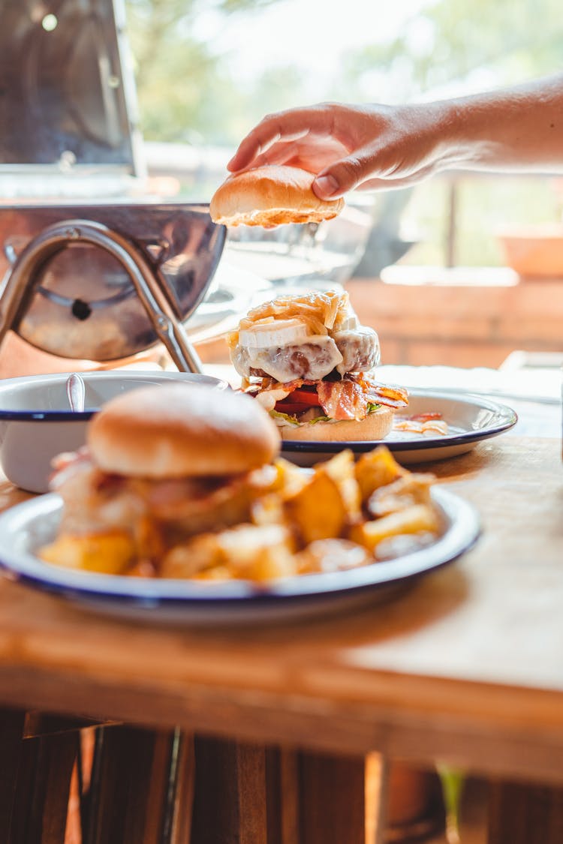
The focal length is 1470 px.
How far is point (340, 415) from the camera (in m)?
1.052
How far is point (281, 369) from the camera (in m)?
1.078
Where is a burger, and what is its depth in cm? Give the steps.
Location: (161, 477)
Edges: (40, 553), (265, 412)
Apparent size = sqrt((265 - 40)**2 + (553 - 412)**2) = 266 px
Real size ~ 13.2 cm
Depth = focal length * real size / apparent size = 1470 * 13.2 / 266 = 72.9 cm
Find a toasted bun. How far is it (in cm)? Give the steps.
Location: (182, 433)
Edges: (87, 434), (278, 431)
Apparent size = sqrt((278 - 87)**2 + (434 - 431)**2) = 191 px
Real size ~ 9.5 cm
Depth = focal length * real size / apparent size = 1470 * 9.5 / 191 = 73.1 cm
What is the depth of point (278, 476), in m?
0.774
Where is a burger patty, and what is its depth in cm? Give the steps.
Location: (311, 356)
Edges: (235, 366), (378, 348)
Apparent size = sqrt((378 - 235)**2 + (366 - 348)**2) = 144 px
Real size ~ 10.6 cm
Depth = focal length * real size / apparent size = 1470 * 10.6 / 144 = 108.2 cm
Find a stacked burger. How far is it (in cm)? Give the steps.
Location: (314, 369)
Edges: (248, 313), (388, 431)
Apparent size = sqrt((388 - 248)**2 + (431 - 313)**2) = 183 px
Real size ~ 13.5 cm
Depth = focal length * real size / apparent size = 1470 * 13.5 / 183 = 108.4 cm
